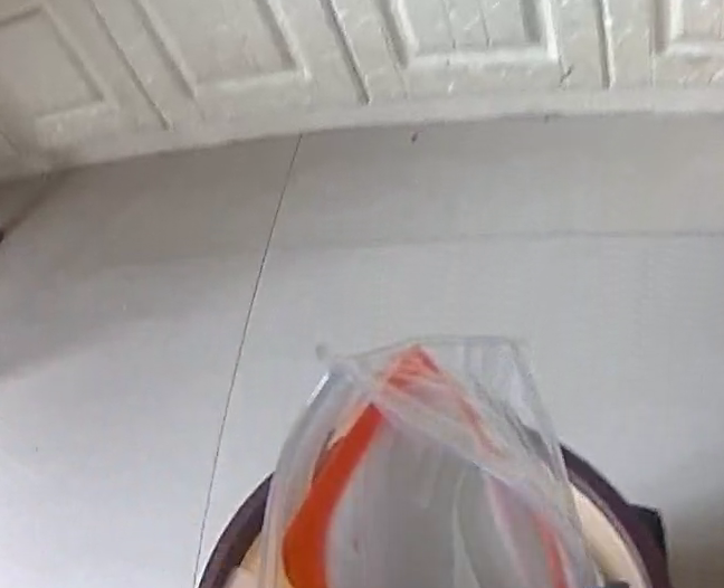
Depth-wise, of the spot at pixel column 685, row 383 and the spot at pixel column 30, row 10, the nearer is the spot at pixel column 685, row 383.
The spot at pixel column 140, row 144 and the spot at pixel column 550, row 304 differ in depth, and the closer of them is the spot at pixel column 550, row 304.
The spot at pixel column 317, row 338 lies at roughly 108.9 centimetres from the camera.
